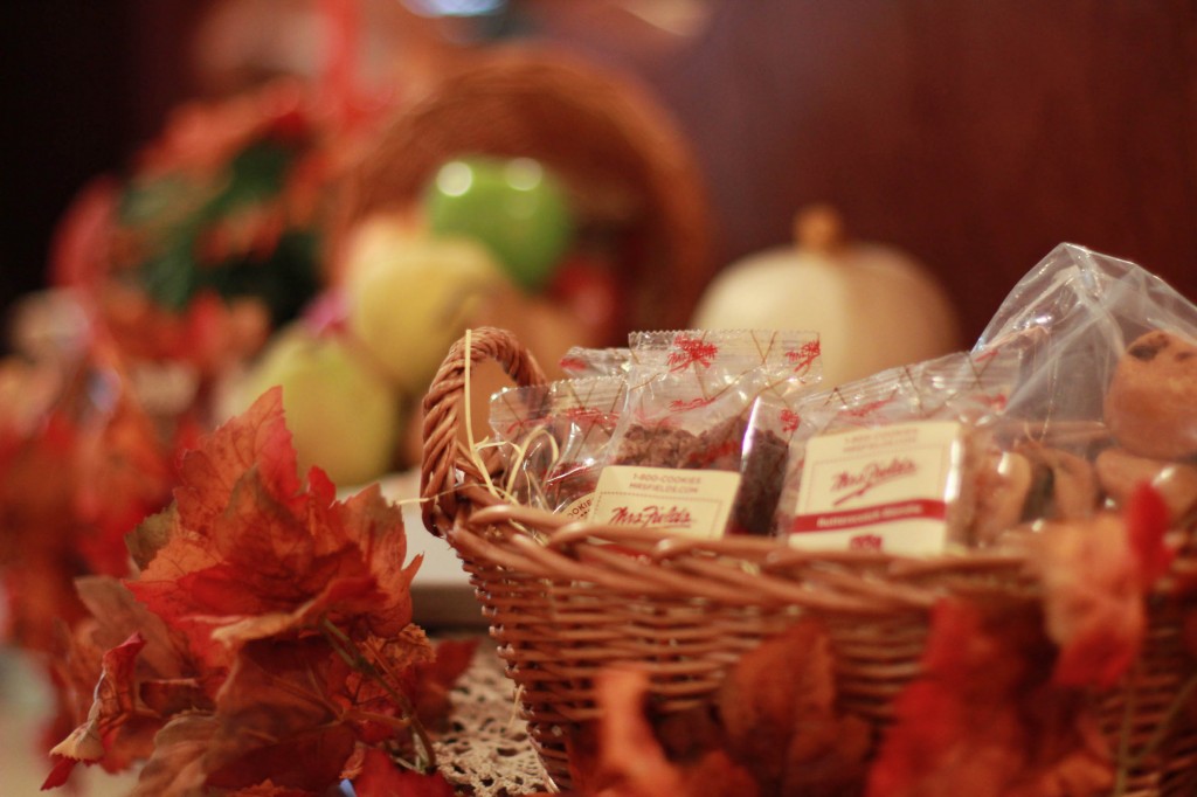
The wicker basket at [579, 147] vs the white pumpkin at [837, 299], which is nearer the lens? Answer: The white pumpkin
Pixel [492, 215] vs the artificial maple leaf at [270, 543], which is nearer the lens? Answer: The artificial maple leaf at [270, 543]
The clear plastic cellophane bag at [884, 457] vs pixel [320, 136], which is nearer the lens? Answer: The clear plastic cellophane bag at [884, 457]
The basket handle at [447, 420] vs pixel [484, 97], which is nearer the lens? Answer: The basket handle at [447, 420]
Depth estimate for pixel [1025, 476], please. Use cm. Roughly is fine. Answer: 48 centimeters
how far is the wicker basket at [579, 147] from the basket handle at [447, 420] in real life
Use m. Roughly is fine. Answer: 0.60 meters
